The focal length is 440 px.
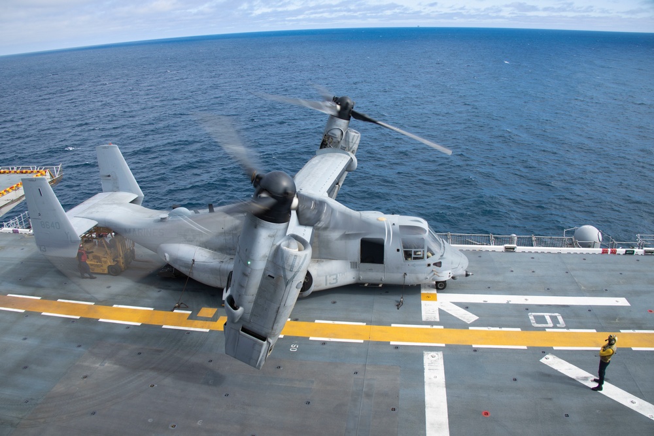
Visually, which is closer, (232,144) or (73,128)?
(232,144)

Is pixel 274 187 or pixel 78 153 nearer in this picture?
pixel 274 187

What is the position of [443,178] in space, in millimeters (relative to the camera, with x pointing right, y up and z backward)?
(13735, 4617, -51750)

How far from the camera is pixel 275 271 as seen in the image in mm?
13859

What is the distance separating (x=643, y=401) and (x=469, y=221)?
2739cm

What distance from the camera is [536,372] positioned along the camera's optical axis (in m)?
16.3

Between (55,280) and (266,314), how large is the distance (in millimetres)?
14682

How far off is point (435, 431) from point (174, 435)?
8.36 meters

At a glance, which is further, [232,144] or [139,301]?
[139,301]

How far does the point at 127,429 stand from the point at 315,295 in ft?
32.3

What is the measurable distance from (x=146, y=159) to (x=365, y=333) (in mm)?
47486

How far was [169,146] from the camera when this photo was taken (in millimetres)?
61938

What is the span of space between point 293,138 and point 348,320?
49237 millimetres

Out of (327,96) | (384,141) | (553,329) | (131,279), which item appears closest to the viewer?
(553,329)

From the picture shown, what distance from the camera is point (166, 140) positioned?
2542 inches

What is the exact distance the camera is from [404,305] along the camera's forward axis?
20.4 metres

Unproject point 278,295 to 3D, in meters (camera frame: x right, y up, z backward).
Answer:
(-1.55, -2.48, -14.15)

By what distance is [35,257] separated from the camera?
2517 cm

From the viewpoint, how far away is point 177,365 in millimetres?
17234

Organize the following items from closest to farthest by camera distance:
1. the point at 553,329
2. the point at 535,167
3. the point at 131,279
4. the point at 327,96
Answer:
1. the point at 553,329
2. the point at 131,279
3. the point at 327,96
4. the point at 535,167

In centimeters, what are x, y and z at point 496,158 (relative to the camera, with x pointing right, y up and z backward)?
(2229, 785, -5800)

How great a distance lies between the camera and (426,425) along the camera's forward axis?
14133 mm

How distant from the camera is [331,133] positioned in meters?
30.2
